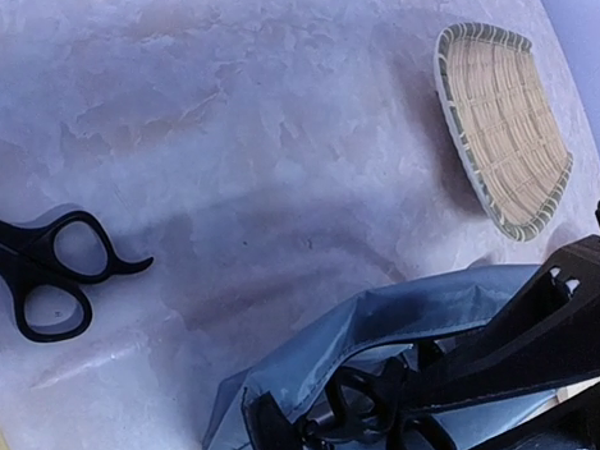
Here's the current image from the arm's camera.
Input: Say which is more distant from the camera: pixel (124, 99) or pixel (291, 371).
Output: Pixel (124, 99)
Input: distance camera pixel (155, 417)
Use inches.
Output: 7 inches
Input: How far into the scene is pixel (403, 111), counting from the camera in inches?
Output: 12 inches
Input: Estimate the camera's range to pixel (348, 8). Use inches.
Output: 11 inches
